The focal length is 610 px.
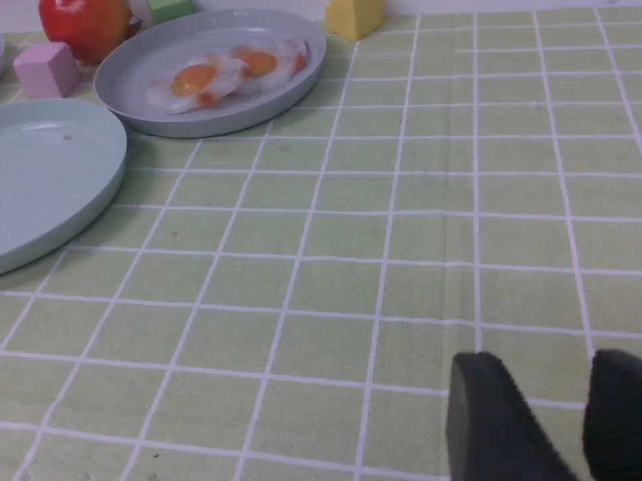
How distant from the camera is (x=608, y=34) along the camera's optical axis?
483 millimetres

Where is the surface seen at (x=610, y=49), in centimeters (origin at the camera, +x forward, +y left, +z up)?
(46.7, -21.6, 14.3)

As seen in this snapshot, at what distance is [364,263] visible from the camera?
1.080ft

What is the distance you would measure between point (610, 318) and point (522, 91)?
207mm

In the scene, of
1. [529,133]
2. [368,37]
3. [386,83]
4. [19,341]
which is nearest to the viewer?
[19,341]

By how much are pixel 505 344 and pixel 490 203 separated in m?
0.101

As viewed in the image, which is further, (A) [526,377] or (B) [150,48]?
(B) [150,48]

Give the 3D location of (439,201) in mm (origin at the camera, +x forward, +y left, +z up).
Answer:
(361, -70, 23)

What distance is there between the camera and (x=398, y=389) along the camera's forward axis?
26.9 cm

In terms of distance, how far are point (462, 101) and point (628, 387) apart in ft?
1.201

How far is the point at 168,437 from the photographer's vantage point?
263mm

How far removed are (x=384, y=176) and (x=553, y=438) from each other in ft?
0.621

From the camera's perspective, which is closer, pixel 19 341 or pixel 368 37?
pixel 19 341

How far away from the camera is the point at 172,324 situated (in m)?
0.311

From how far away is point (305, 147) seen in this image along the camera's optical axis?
416 millimetres

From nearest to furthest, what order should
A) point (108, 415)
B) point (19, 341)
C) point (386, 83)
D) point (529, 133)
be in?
point (108, 415)
point (19, 341)
point (529, 133)
point (386, 83)

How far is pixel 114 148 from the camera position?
16.81 inches

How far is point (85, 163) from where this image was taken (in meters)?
0.424

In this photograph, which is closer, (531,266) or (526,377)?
(526,377)

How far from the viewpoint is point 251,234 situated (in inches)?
14.05

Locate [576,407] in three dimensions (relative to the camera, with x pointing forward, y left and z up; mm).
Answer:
(255, -106, -69)

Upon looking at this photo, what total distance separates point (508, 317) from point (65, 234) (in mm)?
253

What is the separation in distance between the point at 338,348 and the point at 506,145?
0.617 ft
